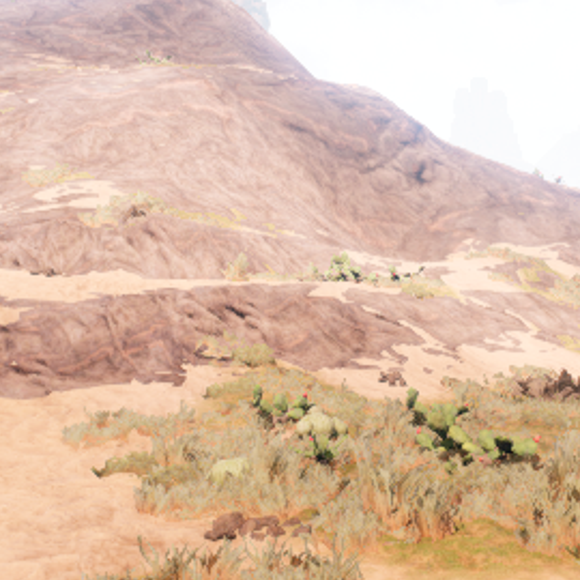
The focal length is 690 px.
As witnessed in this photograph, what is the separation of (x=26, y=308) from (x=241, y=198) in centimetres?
824

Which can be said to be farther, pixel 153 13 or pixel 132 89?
pixel 153 13

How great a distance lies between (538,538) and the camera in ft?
12.8

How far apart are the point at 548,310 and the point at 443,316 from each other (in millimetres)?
3197

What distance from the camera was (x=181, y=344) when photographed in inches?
398

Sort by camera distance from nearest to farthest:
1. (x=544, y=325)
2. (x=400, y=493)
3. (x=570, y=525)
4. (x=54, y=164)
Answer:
(x=570, y=525)
(x=400, y=493)
(x=544, y=325)
(x=54, y=164)

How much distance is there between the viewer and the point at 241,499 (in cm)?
504

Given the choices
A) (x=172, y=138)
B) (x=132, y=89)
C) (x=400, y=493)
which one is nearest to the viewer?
(x=400, y=493)

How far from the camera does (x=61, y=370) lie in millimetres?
9236

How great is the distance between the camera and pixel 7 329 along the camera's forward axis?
376 inches

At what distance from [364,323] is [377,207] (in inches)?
447

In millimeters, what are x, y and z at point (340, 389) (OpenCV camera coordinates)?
(712, 1224, 9300)

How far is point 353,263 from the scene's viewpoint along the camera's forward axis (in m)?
15.8

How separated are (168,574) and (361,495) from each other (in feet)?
4.15

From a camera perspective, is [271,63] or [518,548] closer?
[518,548]

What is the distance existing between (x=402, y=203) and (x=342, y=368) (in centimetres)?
1371

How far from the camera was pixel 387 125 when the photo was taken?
2483 centimetres

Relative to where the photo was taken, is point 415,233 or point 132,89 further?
point 415,233

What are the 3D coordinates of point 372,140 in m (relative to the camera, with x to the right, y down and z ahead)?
(3.01, -5.41, 23.95)

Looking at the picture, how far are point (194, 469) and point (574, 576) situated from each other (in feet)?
9.35

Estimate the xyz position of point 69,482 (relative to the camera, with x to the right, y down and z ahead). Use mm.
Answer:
(-1672, 1431, 6049)

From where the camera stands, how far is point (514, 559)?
150 inches

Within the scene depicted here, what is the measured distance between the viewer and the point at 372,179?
22.9 metres
